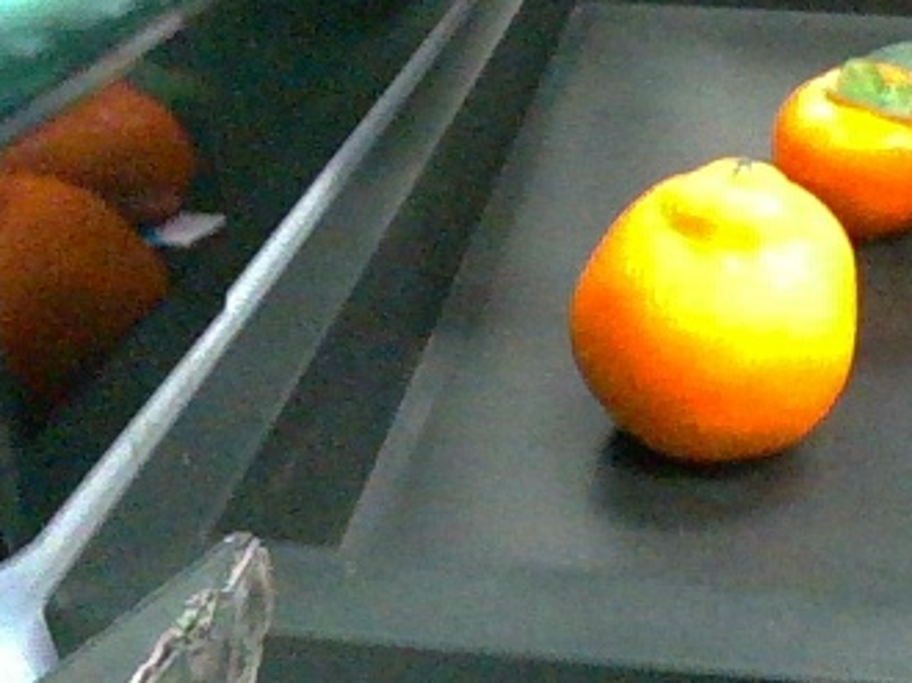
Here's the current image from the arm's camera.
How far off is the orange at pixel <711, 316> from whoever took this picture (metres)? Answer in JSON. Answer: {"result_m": 0.31}
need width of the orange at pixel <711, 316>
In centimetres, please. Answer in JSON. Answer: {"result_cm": 9}
